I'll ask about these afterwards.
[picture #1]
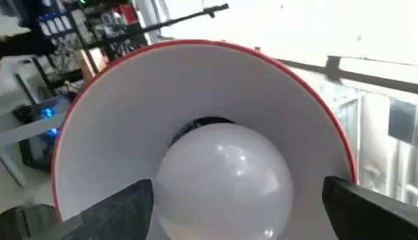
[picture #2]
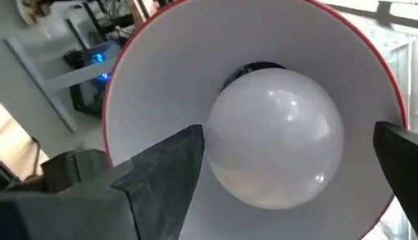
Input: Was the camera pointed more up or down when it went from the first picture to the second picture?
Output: Down.
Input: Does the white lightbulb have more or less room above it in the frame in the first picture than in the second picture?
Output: More.
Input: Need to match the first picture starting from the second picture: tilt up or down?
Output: Up.
